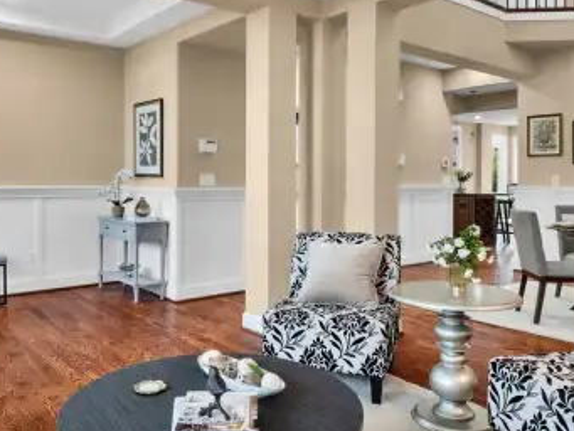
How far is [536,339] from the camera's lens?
4490 mm

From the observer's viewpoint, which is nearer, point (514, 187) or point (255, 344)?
point (255, 344)

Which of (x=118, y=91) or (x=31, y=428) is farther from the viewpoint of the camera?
(x=118, y=91)

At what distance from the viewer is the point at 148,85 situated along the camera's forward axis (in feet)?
19.6

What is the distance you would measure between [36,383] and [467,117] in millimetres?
9897

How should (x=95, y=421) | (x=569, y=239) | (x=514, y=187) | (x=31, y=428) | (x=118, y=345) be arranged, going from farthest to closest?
(x=514, y=187) → (x=569, y=239) → (x=118, y=345) → (x=31, y=428) → (x=95, y=421)

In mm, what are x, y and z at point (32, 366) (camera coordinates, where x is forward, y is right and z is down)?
(3772, -1613, 941)

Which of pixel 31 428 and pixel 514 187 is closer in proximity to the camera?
pixel 31 428

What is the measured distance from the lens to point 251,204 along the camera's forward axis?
455cm

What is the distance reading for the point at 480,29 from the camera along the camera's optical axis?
6122mm

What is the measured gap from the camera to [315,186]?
475 centimetres

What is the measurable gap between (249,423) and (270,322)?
1.59m

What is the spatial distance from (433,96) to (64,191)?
518 centimetres

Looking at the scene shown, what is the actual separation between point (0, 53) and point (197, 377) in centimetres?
464

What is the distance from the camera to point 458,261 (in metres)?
3.01

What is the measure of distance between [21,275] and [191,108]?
2.35m

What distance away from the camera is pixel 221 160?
5983 millimetres

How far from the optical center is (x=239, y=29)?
5.05 metres

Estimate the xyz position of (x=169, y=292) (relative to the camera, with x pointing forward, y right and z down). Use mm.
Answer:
(5743, -1149, 727)

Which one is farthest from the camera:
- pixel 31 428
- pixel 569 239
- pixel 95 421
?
pixel 569 239

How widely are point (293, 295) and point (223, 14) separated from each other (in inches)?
98.6

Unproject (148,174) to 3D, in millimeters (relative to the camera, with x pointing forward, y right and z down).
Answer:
(6016, -1440, -438)

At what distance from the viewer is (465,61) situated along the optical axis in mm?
6128
